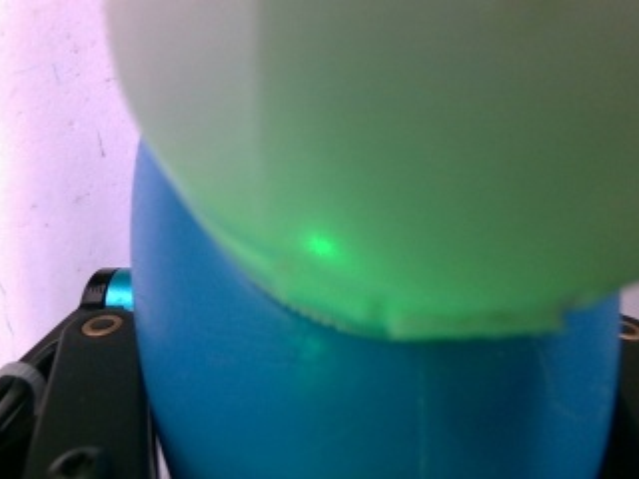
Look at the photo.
Q1. Quick one: depth of the surface at (124,378)?
A1. 65 mm

Q2. Depth check: which is nearer the camera, the surface at (62,376) or the surface at (54,94)?
A2. the surface at (62,376)

Q3. Can you tell how far the surface at (76,388) is from the camera?
A3. 62 mm

Q4. Depth to the surface at (60,82), please.
A4. 229 mm

Q5. The surface at (56,34) is how far from the camera?
A5. 236 mm

Q6. the depth at the surface at (110,148)?
A6. 221 mm

Q7. Can you measure the surface at (124,378) to the surface at (76,388)?
A7. 7 mm

